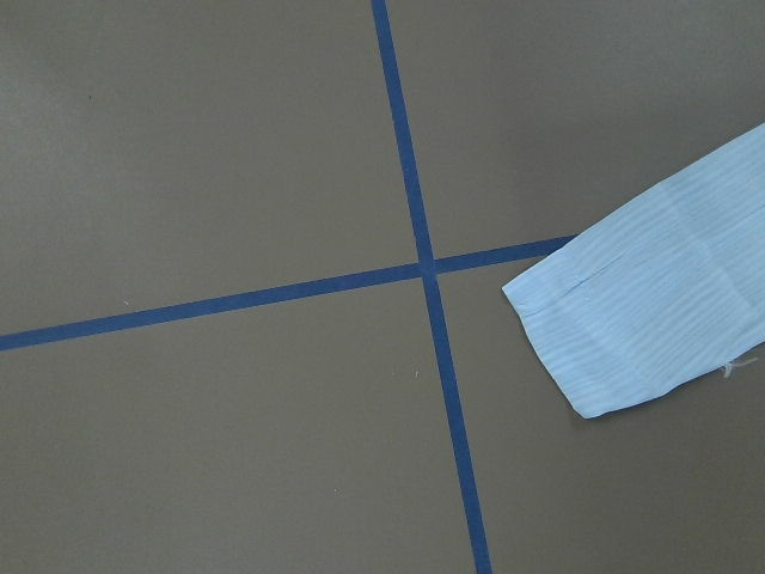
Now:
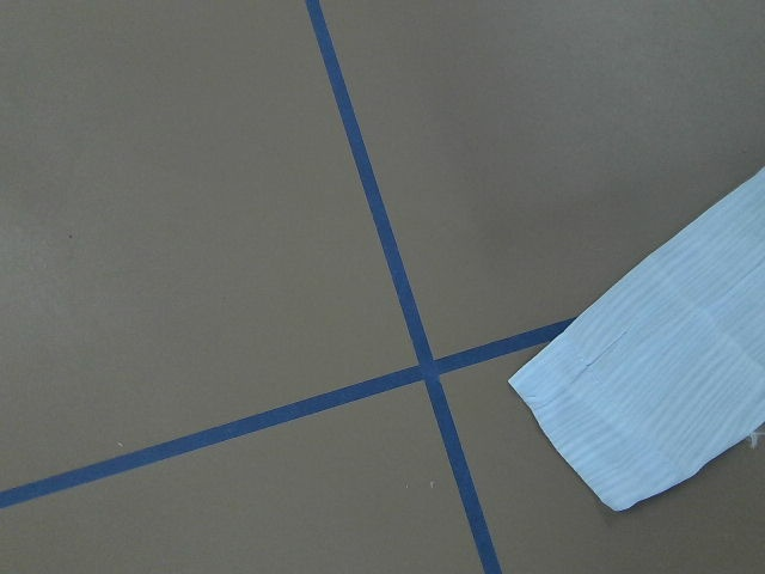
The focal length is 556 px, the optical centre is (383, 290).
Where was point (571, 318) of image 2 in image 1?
[573, 235]
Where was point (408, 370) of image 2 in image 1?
[407, 266]
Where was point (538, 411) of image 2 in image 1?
[526, 319]
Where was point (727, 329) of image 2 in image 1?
[722, 263]
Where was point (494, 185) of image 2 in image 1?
[516, 94]
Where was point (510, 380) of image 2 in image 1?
[504, 287]
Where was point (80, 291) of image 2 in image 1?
[97, 152]
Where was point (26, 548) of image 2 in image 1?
[33, 387]
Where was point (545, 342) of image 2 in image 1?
[544, 255]
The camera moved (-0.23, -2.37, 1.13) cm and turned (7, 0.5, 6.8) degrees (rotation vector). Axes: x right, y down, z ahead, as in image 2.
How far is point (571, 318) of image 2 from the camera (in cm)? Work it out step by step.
Match in image 1: (573, 235)
Lens distortion: small
Corrected for the turn = (573, 235) rotated by (-7, -0.5, -6.8) degrees = (563, 281)
Parallax in y = 281 - 318 = -37 px
Pixels from centre = 281 - 290 = -9 px
Depth = (focal length · move down - pixels from centre · move ahead) / parallax = (556 · (-2.37) - (-9) · 1.13) / (-37) = (-1317.72 - (-10.17)) / (-37) = -1307.55 / (-37) = 35.3 cm
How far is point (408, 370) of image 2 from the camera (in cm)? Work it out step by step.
Match in image 1: (407, 266)
Lens distortion: small
Corrected for the turn = (407, 266) rotated by (-7, -0.5, -6.8) degrees = (403, 331)
Parallax in y = 331 - 370 = -39 px
Pixels from centre = 331 - 290 = 41 px
Depth = (focal length · move down - pixels from centre · move ahead) / parallax = (556 · (-2.37) - 41 · 1.13) / (-39) = (-1317.72 - 46.33) / (-39) = -1364.05 / (-39) = 35.0 cm
